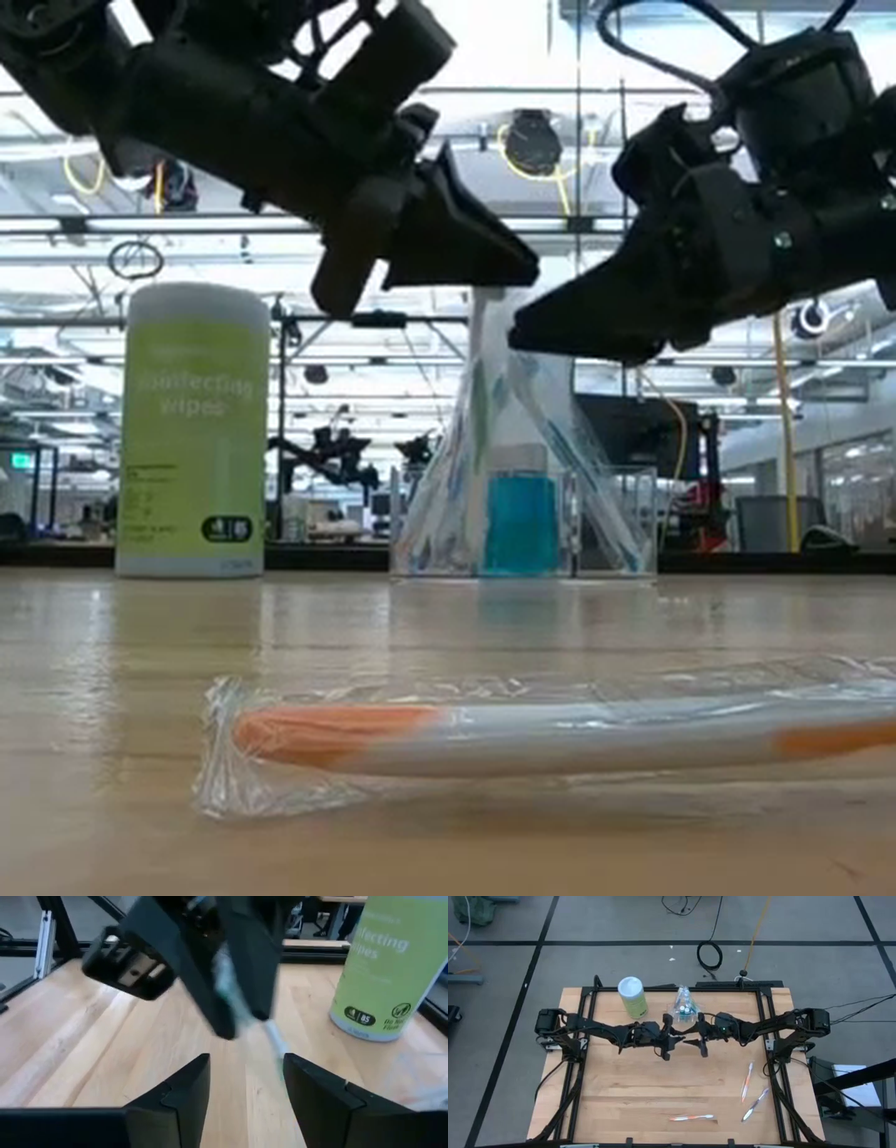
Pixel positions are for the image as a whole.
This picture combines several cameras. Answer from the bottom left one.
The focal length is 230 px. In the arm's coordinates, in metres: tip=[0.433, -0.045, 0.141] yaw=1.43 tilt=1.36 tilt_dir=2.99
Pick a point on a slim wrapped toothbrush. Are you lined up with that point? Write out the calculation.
Slim wrapped toothbrush: pixel (240, 1010)
Going straight down, the gripper lands at: (247, 1061)
Gap right in the picture: about -0.005 m
Gap up in the picture: about -0.008 m (measured in the arm's xy plane; from this camera angle, the point appears above the landing spot)
Picture right, in the arm's axes = (cos(yaw), sin(yaw)) = (cos(1.43), sin(1.43)) = (0.140, 0.990)
Picture up, in the arm's axes = (-sin(yaw), cos(yaw)) = (-0.990, 0.140)
Move = gap right * picture right + gap up * picture up = -0.005 * (0.140, 0.990) + (-0.008) * (-0.990, 0.140) = (0.007, -0.006) m
Goal = tip + move = (0.433, -0.045) + (0.007, -0.006) = (0.440, -0.051) m
Distance to move = sqrt(0.007^2 + (-0.006)^2) = 0.009 m
Lined up (within 0.02 m)? 0.009 < 0.02, so yes
